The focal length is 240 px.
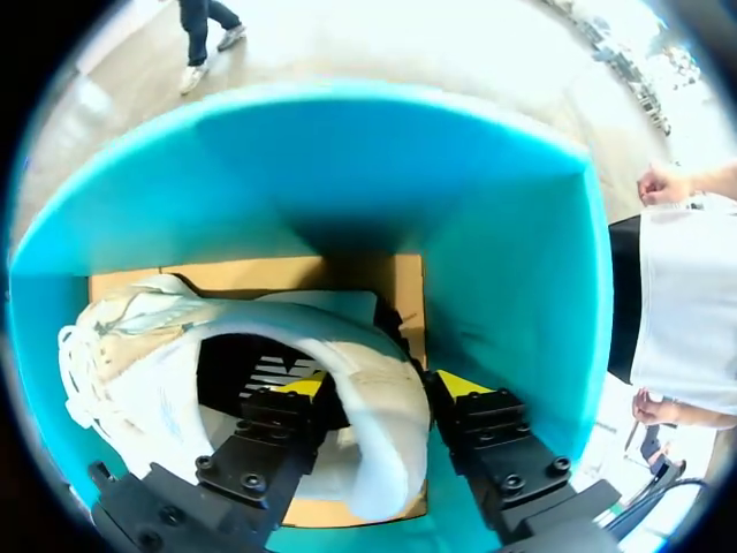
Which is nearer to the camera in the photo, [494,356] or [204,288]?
[494,356]

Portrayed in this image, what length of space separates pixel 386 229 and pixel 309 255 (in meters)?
0.06

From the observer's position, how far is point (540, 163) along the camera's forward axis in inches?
1.94

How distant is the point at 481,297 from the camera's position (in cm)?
9.6

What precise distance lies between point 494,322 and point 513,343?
1.3cm

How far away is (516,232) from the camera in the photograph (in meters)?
0.07

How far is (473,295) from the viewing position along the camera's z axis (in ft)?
0.34

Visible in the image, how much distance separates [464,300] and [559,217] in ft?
0.21

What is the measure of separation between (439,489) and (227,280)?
0.750ft

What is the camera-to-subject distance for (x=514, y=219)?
0.229ft

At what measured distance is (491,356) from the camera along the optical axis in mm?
92

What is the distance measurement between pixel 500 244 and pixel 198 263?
0.18 meters

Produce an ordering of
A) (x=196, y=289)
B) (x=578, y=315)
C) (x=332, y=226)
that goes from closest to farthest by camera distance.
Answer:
(x=578, y=315) < (x=332, y=226) < (x=196, y=289)

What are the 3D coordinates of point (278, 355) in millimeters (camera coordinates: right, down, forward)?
(-56, 38, 115)

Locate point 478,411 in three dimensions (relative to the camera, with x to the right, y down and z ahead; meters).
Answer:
(0.031, 0.043, 0.069)

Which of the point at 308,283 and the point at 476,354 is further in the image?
the point at 308,283

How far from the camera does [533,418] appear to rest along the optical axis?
6.3cm

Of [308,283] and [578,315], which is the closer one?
[578,315]

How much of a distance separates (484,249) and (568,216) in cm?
4.2

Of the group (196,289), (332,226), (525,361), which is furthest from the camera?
(196,289)

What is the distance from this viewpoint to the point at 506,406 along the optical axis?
0.07 m

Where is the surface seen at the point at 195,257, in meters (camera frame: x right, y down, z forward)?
(-0.121, -0.017, 0.120)

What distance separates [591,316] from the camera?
0.04 metres
